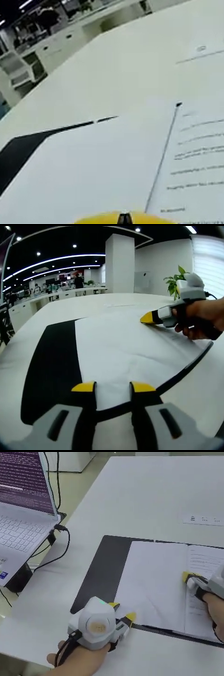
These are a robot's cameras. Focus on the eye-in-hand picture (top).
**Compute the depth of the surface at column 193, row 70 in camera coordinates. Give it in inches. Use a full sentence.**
The z-distance from the camera to the surface at column 193, row 70 is 11.0 inches.

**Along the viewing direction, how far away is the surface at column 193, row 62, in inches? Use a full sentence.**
The camera is separated from the surface at column 193, row 62 by 11.8 inches.

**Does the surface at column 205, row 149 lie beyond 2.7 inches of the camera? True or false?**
True

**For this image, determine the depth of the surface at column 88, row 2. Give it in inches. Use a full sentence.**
Seen from the camera, the surface at column 88, row 2 lies at a depth of 208.2 inches.

